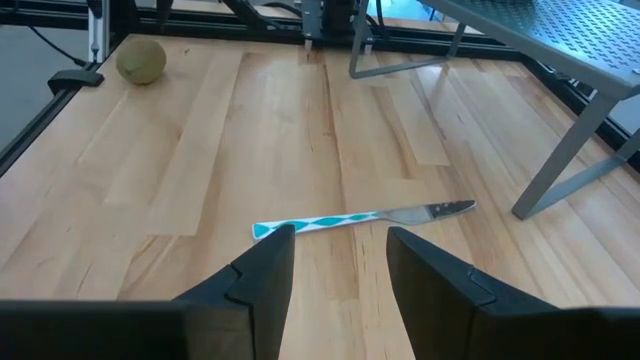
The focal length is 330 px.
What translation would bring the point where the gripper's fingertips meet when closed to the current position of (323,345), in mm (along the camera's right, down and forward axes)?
(-6, 98, 121)

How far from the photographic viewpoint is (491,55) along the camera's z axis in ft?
2.01

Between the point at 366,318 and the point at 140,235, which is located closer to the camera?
the point at 366,318

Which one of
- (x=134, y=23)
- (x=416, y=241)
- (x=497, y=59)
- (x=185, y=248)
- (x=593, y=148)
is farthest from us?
(x=497, y=59)

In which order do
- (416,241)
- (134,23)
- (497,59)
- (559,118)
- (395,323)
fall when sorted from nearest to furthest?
(416,241) → (395,323) → (559,118) → (134,23) → (497,59)

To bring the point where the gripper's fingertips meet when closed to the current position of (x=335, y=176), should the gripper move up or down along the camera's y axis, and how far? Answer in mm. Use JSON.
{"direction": "up", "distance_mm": 24}

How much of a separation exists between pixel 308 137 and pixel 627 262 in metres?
0.35

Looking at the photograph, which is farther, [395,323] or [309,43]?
[309,43]

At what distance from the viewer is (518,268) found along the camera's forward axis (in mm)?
292

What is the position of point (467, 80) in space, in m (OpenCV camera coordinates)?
(0.253, -0.171, 0.545)

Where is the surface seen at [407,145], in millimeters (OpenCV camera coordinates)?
(111, -45, 403)

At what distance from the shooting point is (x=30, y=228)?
0.897 ft

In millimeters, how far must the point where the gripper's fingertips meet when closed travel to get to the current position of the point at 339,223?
192

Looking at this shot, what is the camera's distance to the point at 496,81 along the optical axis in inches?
21.73

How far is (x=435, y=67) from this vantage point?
567 mm

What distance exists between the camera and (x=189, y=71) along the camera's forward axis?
0.48m

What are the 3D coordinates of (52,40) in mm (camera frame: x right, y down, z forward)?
(-419, -224, 509)

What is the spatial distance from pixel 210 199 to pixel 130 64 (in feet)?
0.81

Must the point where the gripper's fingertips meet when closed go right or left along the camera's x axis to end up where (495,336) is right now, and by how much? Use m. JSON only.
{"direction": "right", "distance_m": 0.018}

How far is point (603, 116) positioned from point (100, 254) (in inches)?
16.31

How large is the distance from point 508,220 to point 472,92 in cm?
26.4

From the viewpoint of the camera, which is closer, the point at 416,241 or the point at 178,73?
the point at 416,241

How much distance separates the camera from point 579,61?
0.24m

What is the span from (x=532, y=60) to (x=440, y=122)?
30.3 centimetres

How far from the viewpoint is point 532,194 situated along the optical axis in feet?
1.04

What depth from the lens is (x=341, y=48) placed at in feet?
1.91

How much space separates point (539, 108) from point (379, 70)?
0.26m
